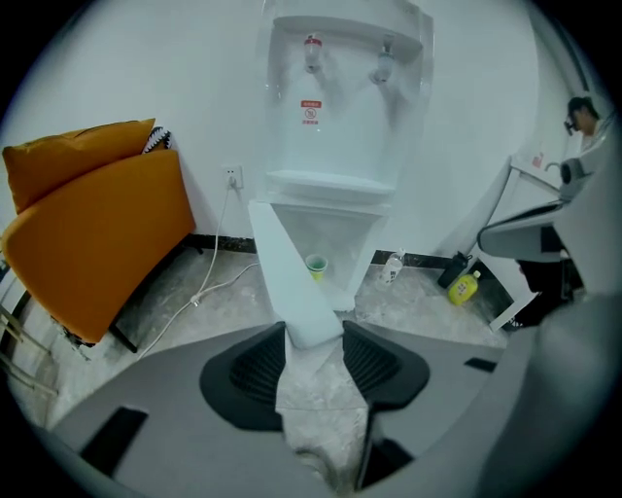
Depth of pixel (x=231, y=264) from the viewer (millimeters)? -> The depth is 650 millimeters.
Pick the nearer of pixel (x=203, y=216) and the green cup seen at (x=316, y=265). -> The green cup seen at (x=316, y=265) sits closer.
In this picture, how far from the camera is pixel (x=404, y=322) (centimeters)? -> Approximately 49.4 centimeters.
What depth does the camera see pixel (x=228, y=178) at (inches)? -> The depth is 19.6 inches.
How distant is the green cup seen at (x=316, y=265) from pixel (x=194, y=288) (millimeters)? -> 523 millimeters
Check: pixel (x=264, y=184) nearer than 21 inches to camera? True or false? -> True.
